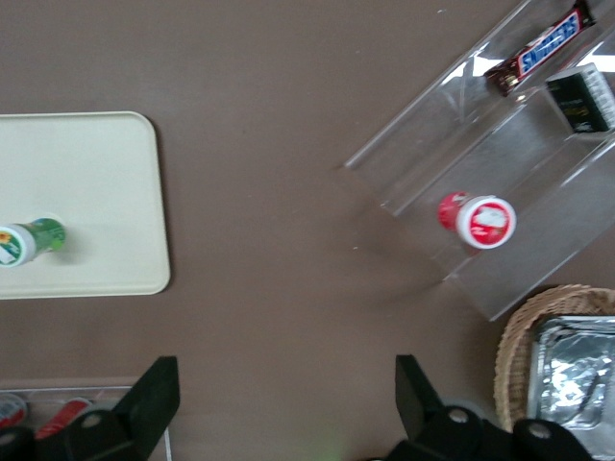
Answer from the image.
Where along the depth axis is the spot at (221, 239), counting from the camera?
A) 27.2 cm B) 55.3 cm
B) 55.3 cm
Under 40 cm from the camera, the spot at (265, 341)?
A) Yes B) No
B) No
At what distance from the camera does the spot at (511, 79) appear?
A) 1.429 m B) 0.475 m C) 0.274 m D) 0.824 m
B) 0.475 m
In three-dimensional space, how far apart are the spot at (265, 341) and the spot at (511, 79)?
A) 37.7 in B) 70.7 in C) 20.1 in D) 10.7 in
C) 20.1 in
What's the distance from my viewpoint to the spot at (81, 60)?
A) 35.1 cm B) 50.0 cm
B) 50.0 cm
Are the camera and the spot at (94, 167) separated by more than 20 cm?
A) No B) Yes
B) Yes
